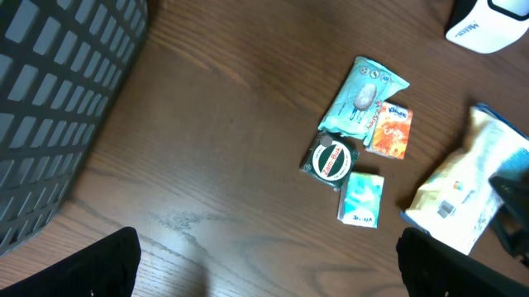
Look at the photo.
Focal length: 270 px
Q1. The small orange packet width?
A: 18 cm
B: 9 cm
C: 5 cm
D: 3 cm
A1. C

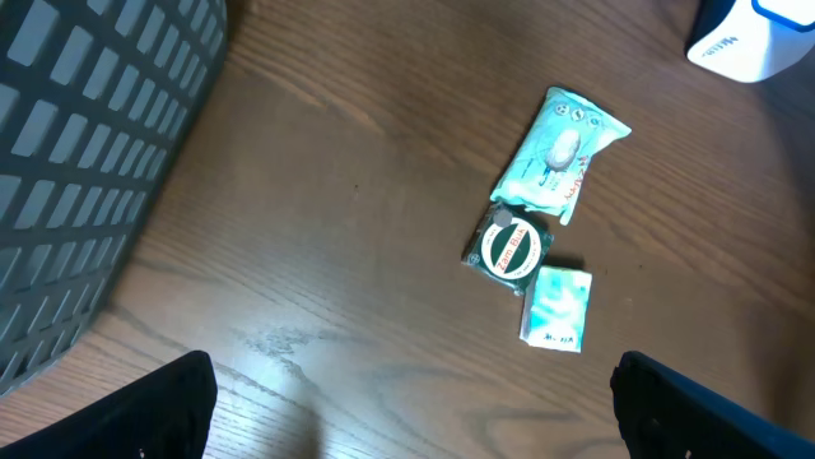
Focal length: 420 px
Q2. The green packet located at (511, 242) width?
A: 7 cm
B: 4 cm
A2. A

